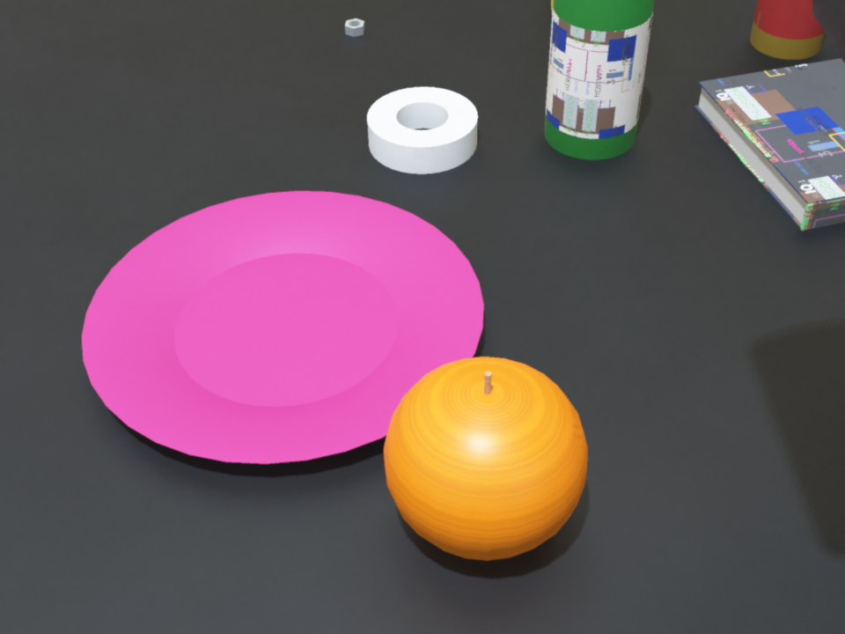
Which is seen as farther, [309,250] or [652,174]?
[652,174]

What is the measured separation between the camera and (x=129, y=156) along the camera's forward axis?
25.93 inches

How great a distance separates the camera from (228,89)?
0.714 meters

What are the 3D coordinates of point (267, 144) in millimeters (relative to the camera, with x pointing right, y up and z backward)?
(-96, 106, -665)

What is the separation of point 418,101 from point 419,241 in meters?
0.130

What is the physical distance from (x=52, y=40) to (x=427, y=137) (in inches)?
12.28

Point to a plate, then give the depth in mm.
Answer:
(278,325), 539 mm

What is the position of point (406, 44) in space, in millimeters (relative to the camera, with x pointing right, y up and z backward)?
(-11, 191, -754)

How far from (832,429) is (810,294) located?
0.093 m

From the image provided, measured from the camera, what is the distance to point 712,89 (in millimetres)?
669

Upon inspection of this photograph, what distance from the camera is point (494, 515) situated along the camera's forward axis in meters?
0.394

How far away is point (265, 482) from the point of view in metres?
0.471

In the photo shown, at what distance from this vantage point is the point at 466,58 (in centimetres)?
73.9

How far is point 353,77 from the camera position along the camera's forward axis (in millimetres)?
722

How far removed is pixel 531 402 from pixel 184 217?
0.871ft

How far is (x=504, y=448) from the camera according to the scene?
0.393 m

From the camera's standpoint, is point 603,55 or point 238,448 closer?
point 238,448

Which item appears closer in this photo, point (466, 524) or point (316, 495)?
point (466, 524)
